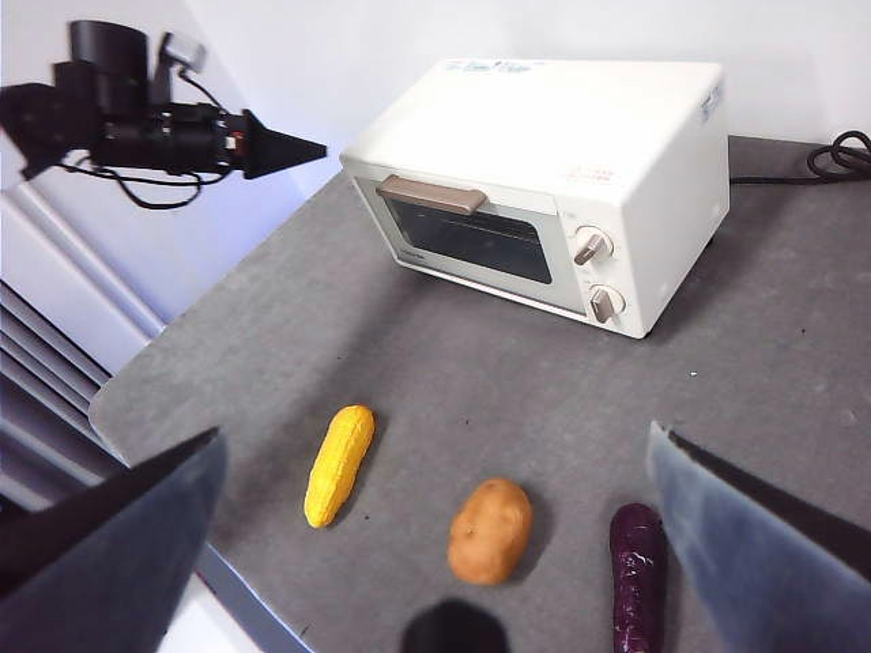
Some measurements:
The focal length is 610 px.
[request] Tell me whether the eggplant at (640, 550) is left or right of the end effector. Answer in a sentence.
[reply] With respect to the fingers, the eggplant at (640, 550) is located on the right.
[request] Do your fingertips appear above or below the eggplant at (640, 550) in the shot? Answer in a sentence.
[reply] In the shot, the fingertips are above the eggplant at (640, 550).
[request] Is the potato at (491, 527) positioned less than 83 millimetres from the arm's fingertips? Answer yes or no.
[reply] Yes
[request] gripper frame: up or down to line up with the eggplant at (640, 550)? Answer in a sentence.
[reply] To aim directly at the eggplant at (640, 550), the end effector must shift, in its own frame, down.
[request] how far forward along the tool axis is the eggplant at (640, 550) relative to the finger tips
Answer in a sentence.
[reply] In the pointing direction, the distance still to close between the jaws and the eggplant at (640, 550) is 26.4 centimetres.
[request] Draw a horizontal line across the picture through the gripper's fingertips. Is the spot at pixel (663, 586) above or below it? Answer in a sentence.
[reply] The spot at pixel (663, 586) appears below the gripper's fingertips in the picture.
